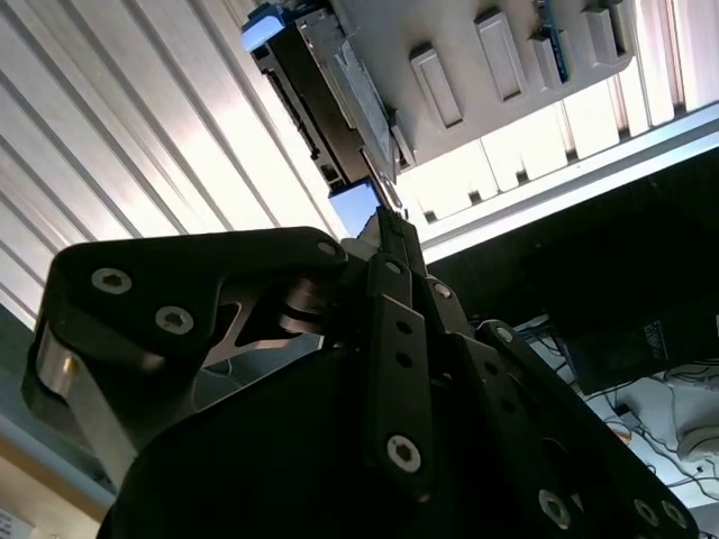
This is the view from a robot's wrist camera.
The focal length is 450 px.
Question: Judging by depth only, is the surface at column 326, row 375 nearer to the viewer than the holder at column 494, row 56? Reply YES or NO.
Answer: YES

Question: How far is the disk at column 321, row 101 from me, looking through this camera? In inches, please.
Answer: approximately 7.0 inches

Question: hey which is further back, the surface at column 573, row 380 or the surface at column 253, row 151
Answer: the surface at column 573, row 380

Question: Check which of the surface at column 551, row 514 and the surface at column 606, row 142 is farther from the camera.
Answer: the surface at column 606, row 142

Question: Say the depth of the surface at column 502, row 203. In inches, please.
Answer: approximately 14.4 inches

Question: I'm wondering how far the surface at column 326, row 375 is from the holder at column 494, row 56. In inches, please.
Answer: approximately 11.1 inches

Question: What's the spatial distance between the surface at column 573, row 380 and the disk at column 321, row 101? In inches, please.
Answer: approximately 56.3 inches

